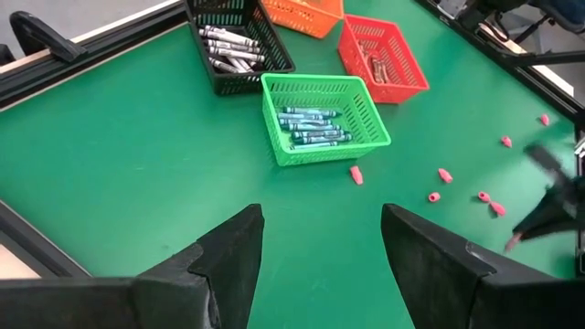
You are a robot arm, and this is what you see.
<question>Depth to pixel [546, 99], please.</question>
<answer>0.734 metres</answer>
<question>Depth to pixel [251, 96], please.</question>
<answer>0.421 metres</answer>
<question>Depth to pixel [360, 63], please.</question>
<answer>0.466 metres</answer>
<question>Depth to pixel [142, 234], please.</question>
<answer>0.293 metres</answer>
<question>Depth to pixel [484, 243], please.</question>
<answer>0.444 metres</answer>
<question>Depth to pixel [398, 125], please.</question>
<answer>0.498 metres</answer>
